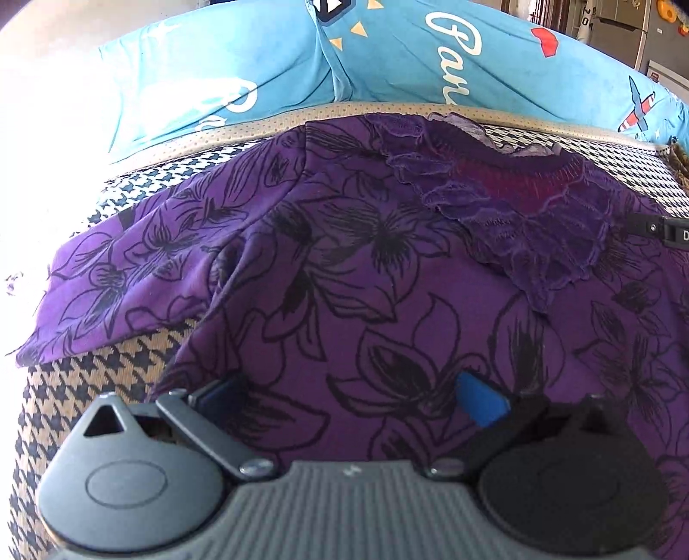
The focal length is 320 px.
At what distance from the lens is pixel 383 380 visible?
15.1 cm

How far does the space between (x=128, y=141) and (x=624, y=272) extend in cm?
54.4

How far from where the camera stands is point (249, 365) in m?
0.145

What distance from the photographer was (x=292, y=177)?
0.231 m

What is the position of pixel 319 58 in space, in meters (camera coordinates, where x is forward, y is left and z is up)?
(0.292, 0.038, 0.273)

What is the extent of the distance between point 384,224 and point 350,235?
26mm

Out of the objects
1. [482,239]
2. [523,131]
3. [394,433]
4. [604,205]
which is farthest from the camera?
[523,131]

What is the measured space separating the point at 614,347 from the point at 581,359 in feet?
0.115

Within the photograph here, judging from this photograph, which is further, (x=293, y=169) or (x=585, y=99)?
(x=585, y=99)

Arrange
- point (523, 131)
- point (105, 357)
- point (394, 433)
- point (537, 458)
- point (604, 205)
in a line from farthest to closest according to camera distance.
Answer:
1. point (523, 131)
2. point (604, 205)
3. point (105, 357)
4. point (394, 433)
5. point (537, 458)

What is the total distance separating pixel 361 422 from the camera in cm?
13.8

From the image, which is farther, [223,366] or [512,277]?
[512,277]

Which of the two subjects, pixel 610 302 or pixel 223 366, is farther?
pixel 610 302

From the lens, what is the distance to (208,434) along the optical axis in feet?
0.233

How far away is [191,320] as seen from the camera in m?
0.178

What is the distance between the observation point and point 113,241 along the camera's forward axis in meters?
0.208

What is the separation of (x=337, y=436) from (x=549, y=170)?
1.012ft

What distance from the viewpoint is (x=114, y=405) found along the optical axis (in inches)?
2.80

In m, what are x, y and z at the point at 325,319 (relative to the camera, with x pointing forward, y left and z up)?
(0.167, 0.014, -0.012)

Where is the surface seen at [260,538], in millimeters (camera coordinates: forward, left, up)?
(40, 15, -39)

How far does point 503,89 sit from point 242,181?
37.8 cm

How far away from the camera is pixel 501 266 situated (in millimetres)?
198

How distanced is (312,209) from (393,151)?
0.355 ft
